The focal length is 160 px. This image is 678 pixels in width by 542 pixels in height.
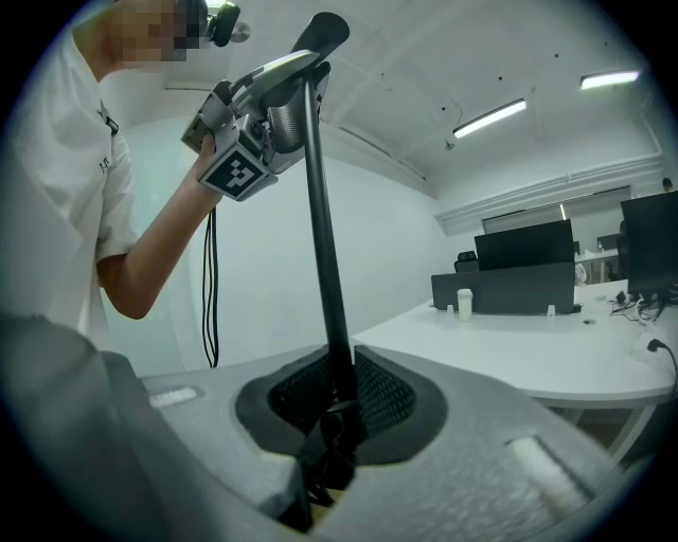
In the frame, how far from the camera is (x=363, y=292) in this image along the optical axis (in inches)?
70.24

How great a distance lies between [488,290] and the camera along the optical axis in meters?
0.702

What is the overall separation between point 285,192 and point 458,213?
11.527 feet

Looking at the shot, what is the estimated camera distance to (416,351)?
569 mm

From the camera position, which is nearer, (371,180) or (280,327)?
(280,327)

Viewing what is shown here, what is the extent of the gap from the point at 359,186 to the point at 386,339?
187.6cm

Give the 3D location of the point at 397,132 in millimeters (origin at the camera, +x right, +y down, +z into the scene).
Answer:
(1090, -2563, 2394)

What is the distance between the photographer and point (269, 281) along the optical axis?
4.122 ft

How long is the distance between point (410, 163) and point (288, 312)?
4095 millimetres

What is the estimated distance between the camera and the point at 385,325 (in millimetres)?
939

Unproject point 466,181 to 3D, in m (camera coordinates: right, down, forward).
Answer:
(2.845, -1.952, 2.782)

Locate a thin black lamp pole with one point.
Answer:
(322, 242)

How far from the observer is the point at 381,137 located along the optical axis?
99.57 inches

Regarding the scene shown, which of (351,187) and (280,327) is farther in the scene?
(351,187)

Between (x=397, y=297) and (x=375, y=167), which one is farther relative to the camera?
(x=375, y=167)

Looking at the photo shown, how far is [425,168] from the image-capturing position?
3.435 metres

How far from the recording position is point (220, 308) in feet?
3.361

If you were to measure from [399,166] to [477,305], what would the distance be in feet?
10.771
